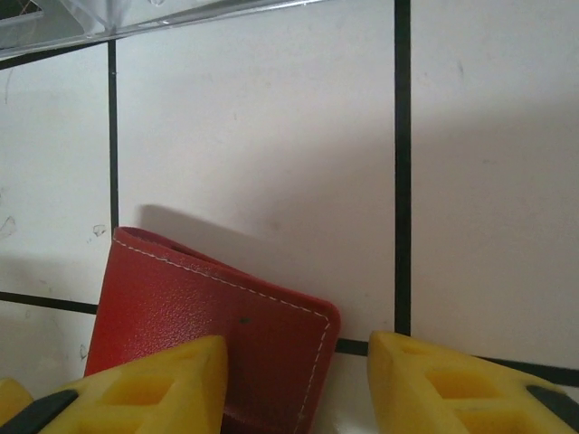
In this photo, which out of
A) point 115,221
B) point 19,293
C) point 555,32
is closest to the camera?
point 555,32

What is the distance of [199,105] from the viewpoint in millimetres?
113

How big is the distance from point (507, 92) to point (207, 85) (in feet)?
0.270

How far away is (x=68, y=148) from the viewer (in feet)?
0.451

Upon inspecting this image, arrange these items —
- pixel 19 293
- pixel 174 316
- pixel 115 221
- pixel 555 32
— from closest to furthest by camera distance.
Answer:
pixel 555 32, pixel 174 316, pixel 115 221, pixel 19 293

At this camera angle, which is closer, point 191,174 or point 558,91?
point 558,91

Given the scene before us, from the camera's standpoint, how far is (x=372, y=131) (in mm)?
92

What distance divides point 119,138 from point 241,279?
0.073 metres

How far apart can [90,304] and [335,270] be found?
0.098 m

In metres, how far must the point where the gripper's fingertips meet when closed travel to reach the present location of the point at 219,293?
0.026

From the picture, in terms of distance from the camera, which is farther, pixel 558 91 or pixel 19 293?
pixel 19 293

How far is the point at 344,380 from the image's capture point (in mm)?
97

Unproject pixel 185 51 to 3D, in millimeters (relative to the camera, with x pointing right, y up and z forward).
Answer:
(-34, 55, 115)

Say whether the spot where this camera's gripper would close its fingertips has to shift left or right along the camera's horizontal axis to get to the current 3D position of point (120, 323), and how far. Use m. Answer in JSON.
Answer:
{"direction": "left", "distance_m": 0.053}

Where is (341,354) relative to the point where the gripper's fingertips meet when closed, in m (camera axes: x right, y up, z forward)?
(0.012, -0.002, 0.004)

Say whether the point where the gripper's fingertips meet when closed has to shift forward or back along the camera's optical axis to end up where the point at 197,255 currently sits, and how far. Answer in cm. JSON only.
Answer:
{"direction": "forward", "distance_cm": 2.0}

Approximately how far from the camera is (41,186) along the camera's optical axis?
0.144 m

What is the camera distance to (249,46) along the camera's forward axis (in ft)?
0.346

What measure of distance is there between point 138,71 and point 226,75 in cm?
3.6

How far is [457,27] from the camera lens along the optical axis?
3.30 inches

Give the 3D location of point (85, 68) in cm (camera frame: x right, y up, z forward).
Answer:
(-7.6, 5.7, 13.3)

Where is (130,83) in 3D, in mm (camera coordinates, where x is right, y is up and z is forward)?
(-55, 48, 124)

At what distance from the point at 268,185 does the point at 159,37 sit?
65 millimetres

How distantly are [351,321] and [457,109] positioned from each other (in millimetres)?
59

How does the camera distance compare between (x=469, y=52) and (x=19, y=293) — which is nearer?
(x=469, y=52)

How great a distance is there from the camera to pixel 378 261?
0.303 ft

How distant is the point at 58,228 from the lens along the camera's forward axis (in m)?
0.141
